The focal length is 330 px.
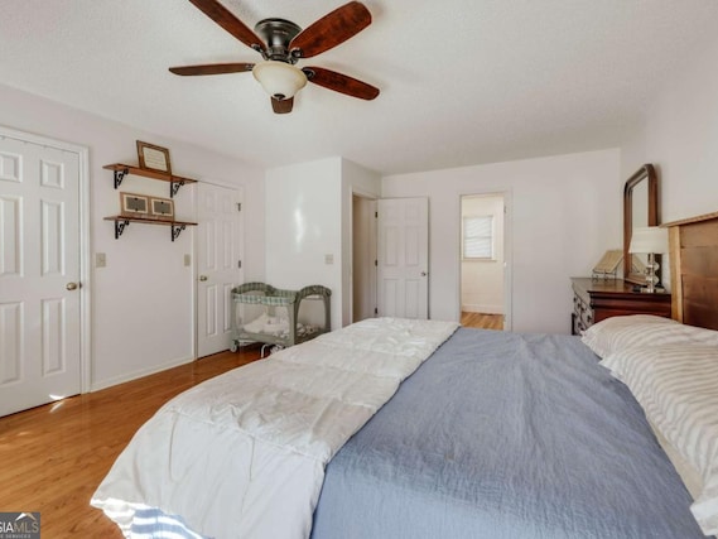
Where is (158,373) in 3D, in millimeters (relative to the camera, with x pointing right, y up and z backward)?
(-1930, -998, -3259)

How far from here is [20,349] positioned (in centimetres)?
249

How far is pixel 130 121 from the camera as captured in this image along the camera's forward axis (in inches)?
116

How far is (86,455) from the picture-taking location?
1928 mm

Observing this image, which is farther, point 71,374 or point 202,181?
point 202,181

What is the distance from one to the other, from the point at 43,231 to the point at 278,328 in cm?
212

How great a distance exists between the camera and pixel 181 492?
102cm

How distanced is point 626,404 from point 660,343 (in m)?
0.29

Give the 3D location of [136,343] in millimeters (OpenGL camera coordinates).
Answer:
(-2062, -693, -3147)

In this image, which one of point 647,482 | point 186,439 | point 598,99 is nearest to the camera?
point 647,482

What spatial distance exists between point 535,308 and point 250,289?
11.5 feet

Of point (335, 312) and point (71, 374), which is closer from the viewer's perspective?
point (71, 374)

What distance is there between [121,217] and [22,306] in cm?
92

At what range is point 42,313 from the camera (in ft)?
8.46

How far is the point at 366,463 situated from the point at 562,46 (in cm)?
231

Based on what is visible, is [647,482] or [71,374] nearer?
[647,482]

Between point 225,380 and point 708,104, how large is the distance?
2.77m

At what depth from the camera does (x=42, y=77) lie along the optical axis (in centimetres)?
223

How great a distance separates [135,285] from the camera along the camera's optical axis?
314 cm

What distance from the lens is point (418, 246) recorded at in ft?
15.1

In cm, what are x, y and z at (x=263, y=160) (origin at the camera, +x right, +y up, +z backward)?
(-117, 133, -412)

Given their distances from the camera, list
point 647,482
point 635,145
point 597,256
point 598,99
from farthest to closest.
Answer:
1. point 597,256
2. point 635,145
3. point 598,99
4. point 647,482

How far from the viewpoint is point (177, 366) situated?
345 centimetres
